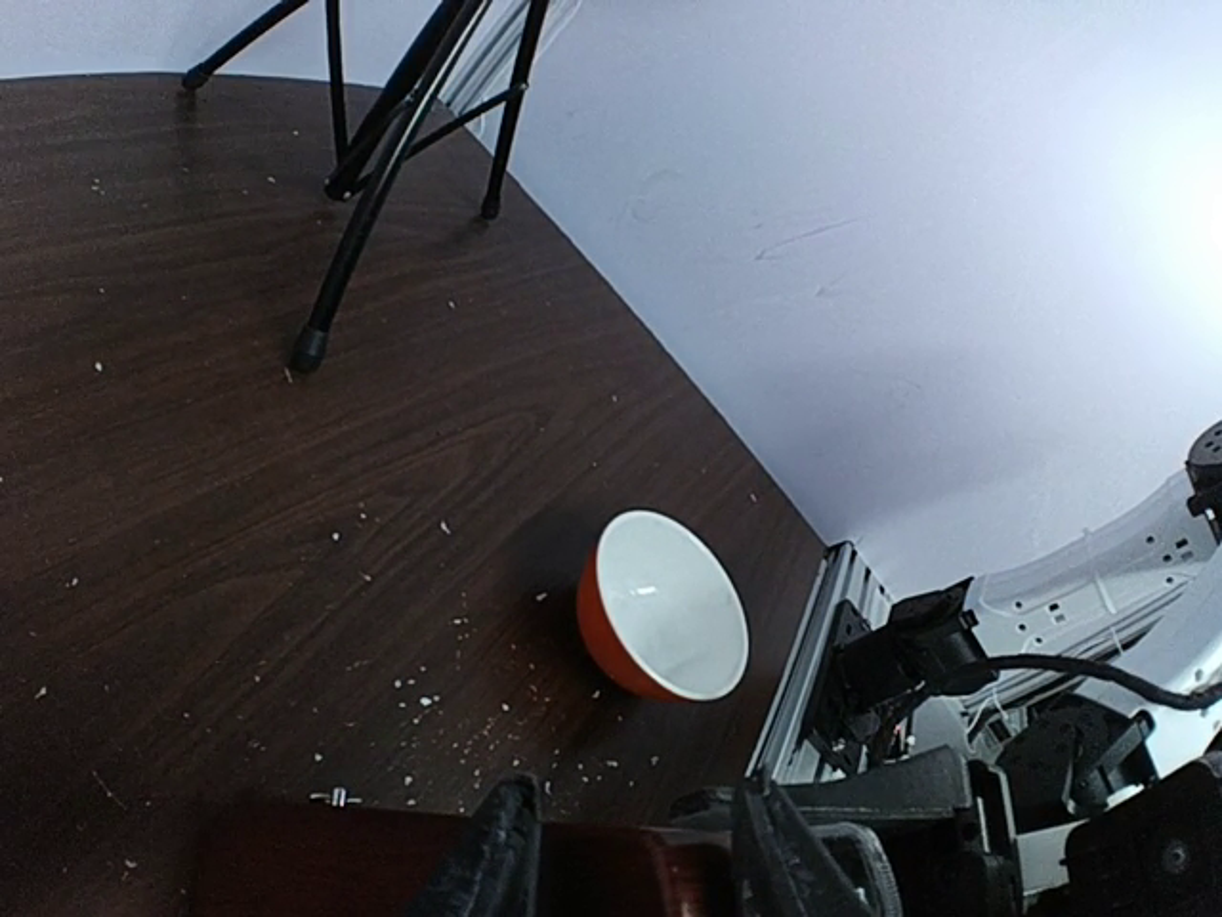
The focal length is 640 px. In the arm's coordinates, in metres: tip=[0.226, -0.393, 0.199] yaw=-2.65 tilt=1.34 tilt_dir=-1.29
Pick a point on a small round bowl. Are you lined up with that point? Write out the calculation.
Small round bowl: pixel (659, 610)
Going straight down, the gripper lands at: (613, 813)
Offset right in the picture ≈ 0.160 m
Offset up in the picture ≈ 0.202 m
Picture right, in the arm's axes = (cos(yaw), sin(yaw)) = (cos(-2.65), sin(-2.65)) = (-0.882, -0.472)
Picture up, in the arm's axes = (-sin(yaw), cos(yaw)) = (0.472, -0.882)
Move = offset right × picture right + offset up × picture up = 0.160 × (-0.882, -0.472) + 0.202 × (0.472, -0.882) = (-0.046, -0.254) m
New position = tip + move = (0.226, -0.393) + (-0.046, -0.254) = (0.180, -0.647) m
Length of the move = √((-0.046)² + (-0.254)²) = 0.258 m
Lined up (within 0.02 m)? 0.258 ≥ 0.02, so no
